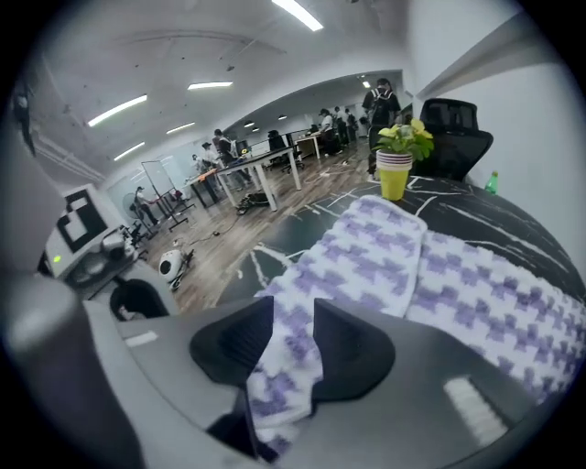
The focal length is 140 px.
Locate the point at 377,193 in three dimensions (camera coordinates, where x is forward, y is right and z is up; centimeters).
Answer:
(31.5, 20.5, 9.3)

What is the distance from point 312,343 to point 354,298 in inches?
2.57

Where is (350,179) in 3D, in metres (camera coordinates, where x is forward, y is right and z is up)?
(2.228, 0.927, 0.871)

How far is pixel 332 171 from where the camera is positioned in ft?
9.060

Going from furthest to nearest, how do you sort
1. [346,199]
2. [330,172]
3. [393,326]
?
[330,172], [346,199], [393,326]

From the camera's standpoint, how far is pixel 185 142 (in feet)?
11.683

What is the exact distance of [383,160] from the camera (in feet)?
0.764

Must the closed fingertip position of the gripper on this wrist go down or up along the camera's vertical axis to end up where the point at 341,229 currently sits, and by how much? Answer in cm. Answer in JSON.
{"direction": "up", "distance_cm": 5.4}

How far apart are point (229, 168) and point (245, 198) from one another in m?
0.622

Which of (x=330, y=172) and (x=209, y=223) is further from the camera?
(x=330, y=172)

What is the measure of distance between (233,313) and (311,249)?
15.6 centimetres

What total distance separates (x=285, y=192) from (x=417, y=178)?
2260mm

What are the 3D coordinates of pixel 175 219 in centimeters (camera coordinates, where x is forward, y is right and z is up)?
(289.7, -313.7, 28.1)

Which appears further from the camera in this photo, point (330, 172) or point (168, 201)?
point (168, 201)

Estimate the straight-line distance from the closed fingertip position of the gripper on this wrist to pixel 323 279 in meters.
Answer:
0.074

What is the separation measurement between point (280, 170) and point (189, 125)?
152.68 inches

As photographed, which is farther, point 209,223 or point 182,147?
point 182,147

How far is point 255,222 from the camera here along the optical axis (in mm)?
1890

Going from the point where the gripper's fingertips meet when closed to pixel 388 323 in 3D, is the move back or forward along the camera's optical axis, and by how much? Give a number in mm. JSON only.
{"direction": "back", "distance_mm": 51}

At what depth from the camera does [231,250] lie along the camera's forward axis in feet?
4.967

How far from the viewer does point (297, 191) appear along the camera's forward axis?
2.343 meters

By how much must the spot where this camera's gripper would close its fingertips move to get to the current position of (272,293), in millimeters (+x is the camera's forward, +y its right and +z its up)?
(63, -25, -30)

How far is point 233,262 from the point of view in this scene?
1340 millimetres

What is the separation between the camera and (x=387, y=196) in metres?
0.279

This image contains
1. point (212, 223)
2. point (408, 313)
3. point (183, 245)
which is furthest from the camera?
point (212, 223)

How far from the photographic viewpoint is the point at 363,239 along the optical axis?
19.9cm

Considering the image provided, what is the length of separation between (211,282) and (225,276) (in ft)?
0.568
